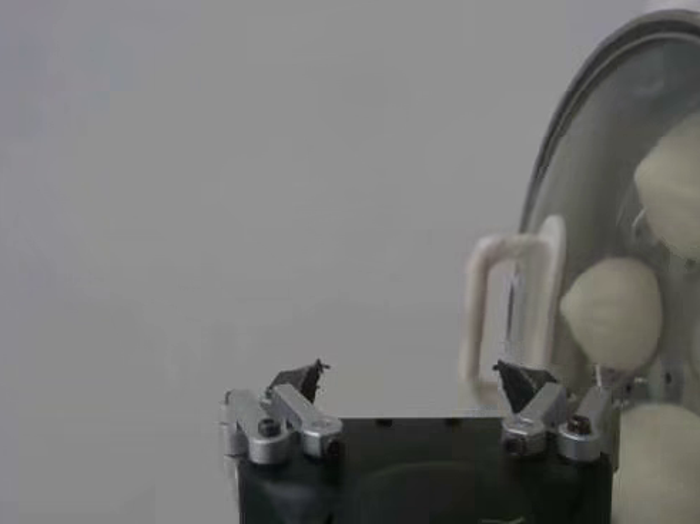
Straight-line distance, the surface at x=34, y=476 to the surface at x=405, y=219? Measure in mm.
541 mm
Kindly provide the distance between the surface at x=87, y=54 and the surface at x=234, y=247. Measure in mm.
283 mm
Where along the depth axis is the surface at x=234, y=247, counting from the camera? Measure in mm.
573 mm
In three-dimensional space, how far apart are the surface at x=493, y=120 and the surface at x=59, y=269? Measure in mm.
551 mm
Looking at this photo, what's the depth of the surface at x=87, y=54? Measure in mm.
574 mm
